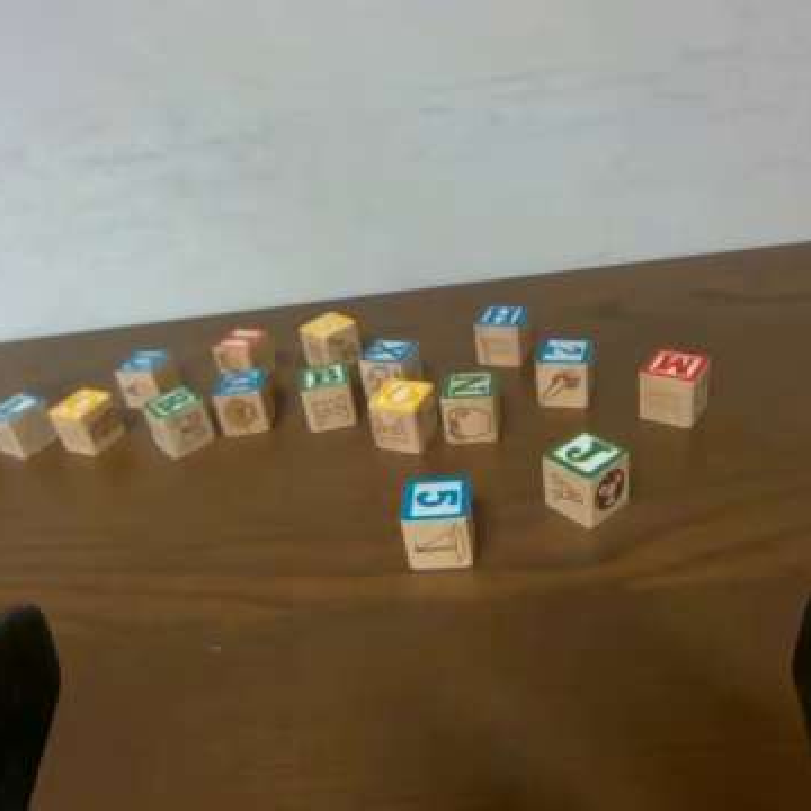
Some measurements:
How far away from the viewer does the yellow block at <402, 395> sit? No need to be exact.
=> 414 mm
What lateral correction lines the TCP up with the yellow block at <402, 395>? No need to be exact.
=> Left by 8 mm
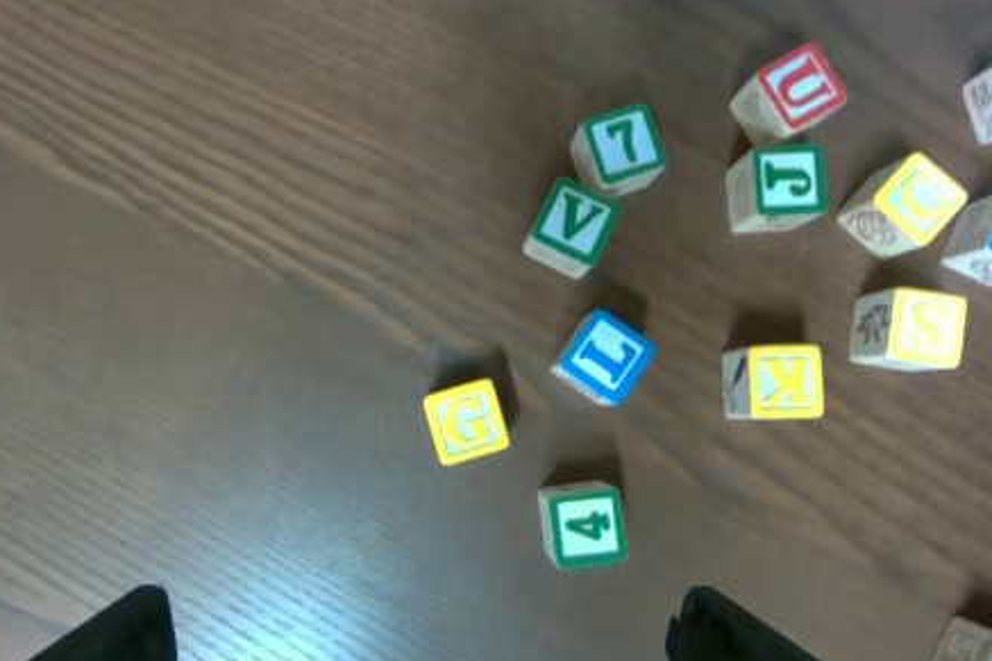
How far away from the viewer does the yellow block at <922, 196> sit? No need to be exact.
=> 309 mm
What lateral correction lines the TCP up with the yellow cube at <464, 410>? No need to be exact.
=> Right by 20 mm
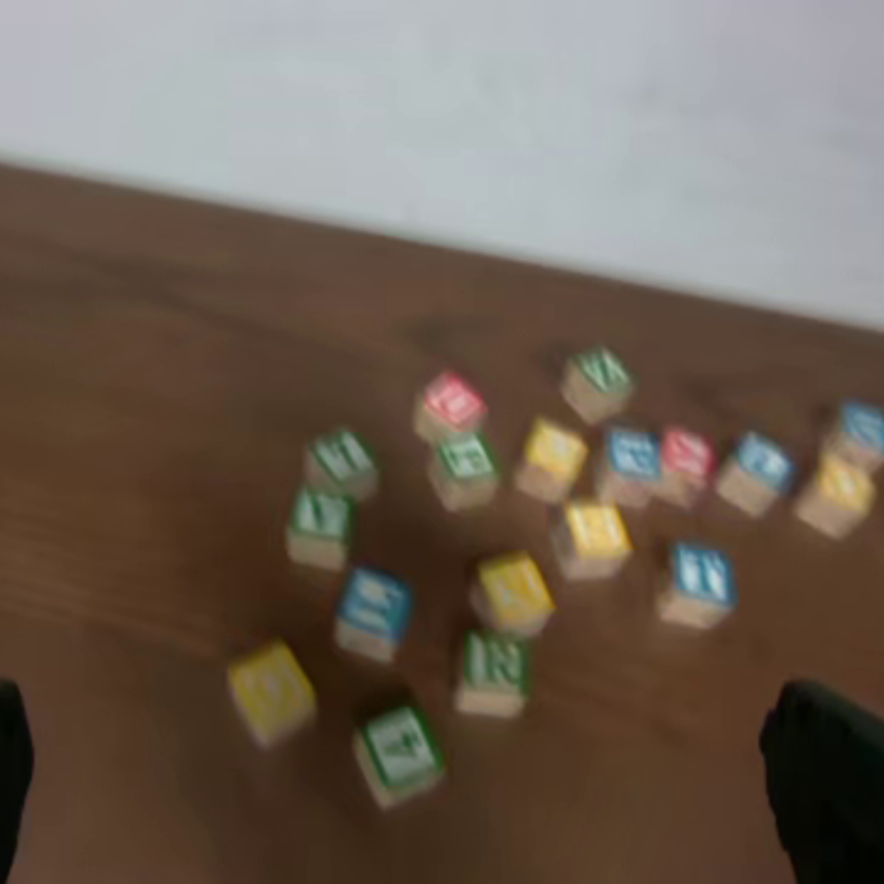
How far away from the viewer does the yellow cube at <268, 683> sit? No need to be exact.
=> 373 mm
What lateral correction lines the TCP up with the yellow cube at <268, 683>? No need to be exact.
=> Left by 57 mm
